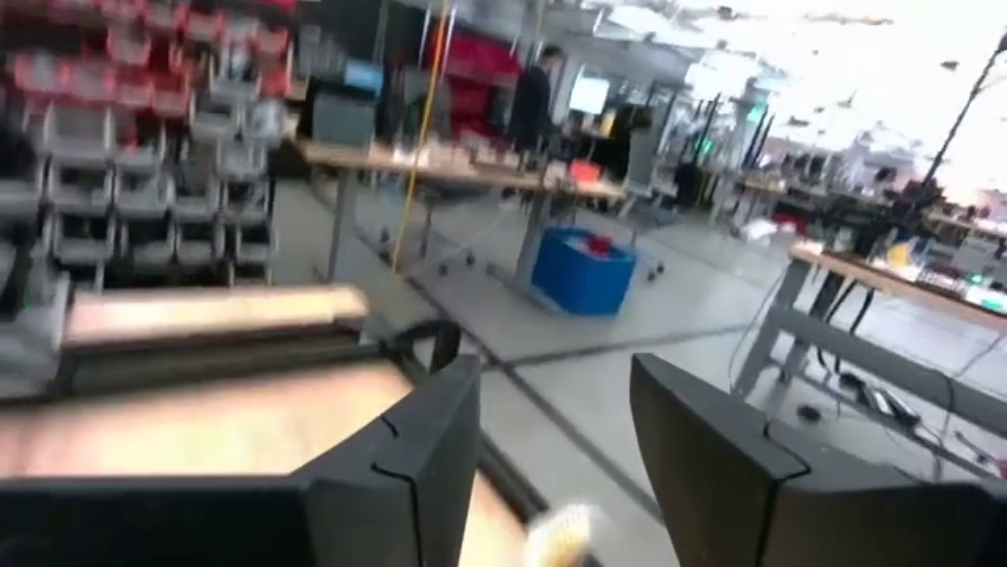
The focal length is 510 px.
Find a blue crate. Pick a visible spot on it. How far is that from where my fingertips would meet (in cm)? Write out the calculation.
Where the fingertips would meet: at (555, 373), depth ≈ 10.9 cm
Blue crate: at (582, 281), depth ≈ 294.3 cm
Forward = object depth - fingertip depth = 294.3 - 10.9 = 283.4 cm
Right of the fingertips ≈ 43.6 cm
Down from the fingertips ≈ -4.9 cm
Straight-line distance = √(forward² + right² + down²) = √(283.4² + 43.6² + (-4.9)²) = 286.8 cm
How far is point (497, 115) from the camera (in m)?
4.78
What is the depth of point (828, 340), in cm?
218.0
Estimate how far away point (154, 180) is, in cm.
170.6
